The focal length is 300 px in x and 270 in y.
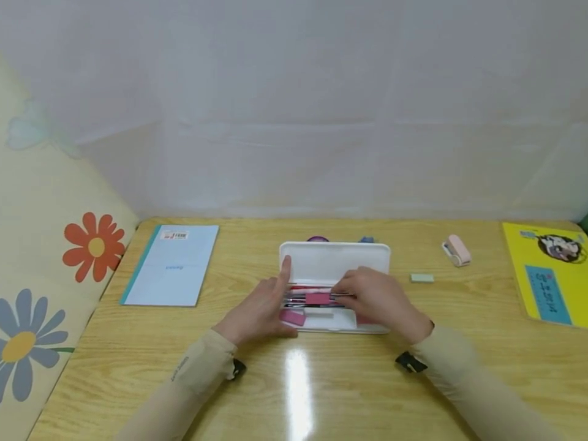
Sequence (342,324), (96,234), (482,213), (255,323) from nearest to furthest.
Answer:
(255,323) → (342,324) → (96,234) → (482,213)

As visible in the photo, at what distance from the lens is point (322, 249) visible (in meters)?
0.554

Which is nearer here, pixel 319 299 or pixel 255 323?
pixel 255 323

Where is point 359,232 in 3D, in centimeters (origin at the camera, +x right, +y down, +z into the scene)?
(14.7, 3.0, 66.5)

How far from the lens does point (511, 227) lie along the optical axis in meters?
0.648

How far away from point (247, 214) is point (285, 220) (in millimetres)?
90

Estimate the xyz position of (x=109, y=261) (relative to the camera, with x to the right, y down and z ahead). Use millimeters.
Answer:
(-370, 90, 606)

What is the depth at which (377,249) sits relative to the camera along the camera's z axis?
548 millimetres

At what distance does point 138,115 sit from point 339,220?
454 mm

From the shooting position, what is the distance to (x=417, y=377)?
472mm

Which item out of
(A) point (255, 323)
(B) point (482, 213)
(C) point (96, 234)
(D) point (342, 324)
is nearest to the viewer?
(A) point (255, 323)

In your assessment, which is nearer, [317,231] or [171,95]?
[171,95]

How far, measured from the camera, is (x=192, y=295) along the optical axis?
1.858ft

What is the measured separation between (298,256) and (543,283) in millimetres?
468

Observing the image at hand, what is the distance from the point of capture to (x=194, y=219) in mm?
699

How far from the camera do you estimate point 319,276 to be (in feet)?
1.836

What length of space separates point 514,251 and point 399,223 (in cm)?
23.3

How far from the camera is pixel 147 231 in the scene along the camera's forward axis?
681 millimetres

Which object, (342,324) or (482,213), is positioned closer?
(342,324)

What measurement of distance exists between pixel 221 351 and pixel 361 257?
0.954 feet

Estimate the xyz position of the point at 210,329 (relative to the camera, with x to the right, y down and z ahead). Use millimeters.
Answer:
(-121, 174, 436)

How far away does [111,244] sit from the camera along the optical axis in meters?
0.611

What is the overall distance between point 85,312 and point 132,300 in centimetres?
7.9
